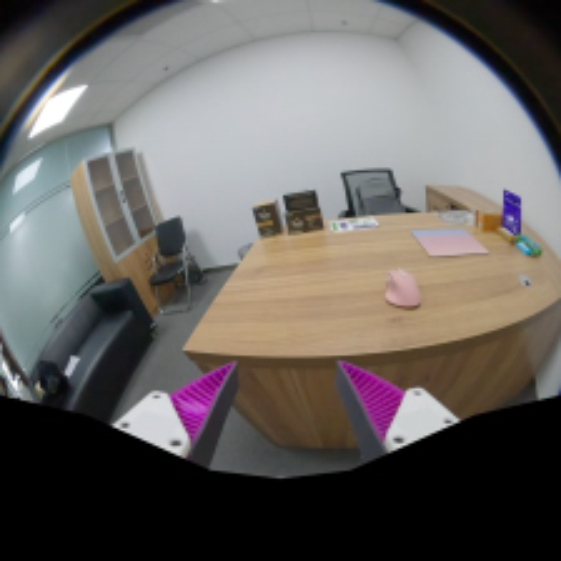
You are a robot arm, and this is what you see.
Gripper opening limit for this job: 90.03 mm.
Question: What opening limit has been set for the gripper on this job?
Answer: 90.03 mm

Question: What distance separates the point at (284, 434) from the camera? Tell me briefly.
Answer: Approximately 661 mm.

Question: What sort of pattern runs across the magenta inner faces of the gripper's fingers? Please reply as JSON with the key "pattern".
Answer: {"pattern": "parallel ridges"}

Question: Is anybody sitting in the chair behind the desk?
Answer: No, it's empty.

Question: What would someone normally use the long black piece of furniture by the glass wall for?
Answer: It is a sofa, normally used for sitting and relaxing.

